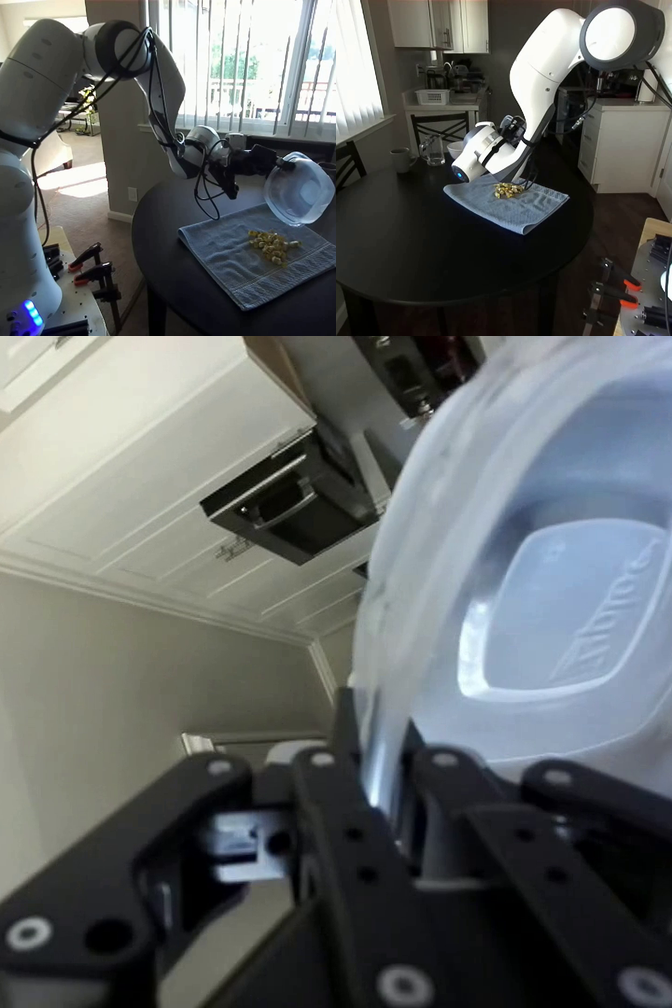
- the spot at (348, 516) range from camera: 3.0 m
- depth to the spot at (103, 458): 2.3 m
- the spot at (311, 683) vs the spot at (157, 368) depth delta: 2.6 m
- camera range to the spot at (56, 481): 2.4 m
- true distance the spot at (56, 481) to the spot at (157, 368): 0.6 m
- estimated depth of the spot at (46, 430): 2.4 m
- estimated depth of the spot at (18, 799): 2.3 m
